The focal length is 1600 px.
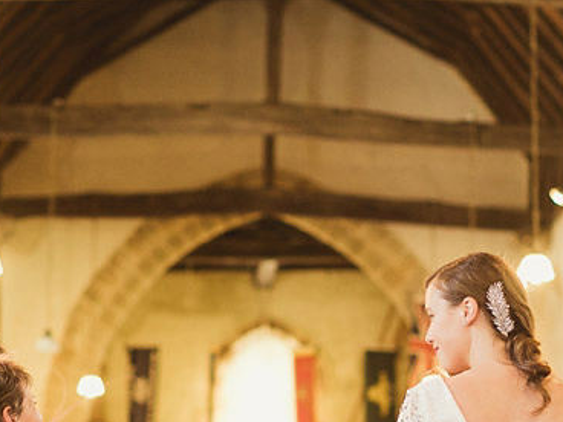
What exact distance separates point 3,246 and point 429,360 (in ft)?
14.5

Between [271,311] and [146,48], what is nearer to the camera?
[146,48]

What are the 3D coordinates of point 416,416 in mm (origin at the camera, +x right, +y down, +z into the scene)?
(240, 365, 2826)

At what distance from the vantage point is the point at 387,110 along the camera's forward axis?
15.8 metres

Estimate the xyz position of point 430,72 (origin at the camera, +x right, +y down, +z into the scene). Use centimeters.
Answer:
(146, -136, 1575)

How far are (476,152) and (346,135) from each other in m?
3.25

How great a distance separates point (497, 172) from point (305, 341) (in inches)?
180

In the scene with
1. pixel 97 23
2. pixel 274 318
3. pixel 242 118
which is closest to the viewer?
pixel 242 118

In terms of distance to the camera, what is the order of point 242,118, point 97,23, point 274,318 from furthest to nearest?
point 274,318 → point 97,23 → point 242,118

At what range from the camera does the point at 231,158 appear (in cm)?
1610

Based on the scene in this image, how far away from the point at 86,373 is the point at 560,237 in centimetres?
490

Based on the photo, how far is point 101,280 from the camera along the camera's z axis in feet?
52.7

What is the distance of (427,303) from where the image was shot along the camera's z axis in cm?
295

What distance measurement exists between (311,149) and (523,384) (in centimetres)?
1334

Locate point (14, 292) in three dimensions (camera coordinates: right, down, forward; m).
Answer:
(-2.66, 0.81, 15.91)

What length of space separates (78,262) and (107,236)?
395 mm

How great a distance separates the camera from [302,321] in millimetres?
19594

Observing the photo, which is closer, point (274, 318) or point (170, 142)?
point (170, 142)

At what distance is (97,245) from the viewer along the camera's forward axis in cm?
1608

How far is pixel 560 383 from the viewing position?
295cm

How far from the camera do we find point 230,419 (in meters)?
19.2

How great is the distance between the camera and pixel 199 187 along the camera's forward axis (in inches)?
630

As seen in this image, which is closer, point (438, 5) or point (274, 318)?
point (438, 5)
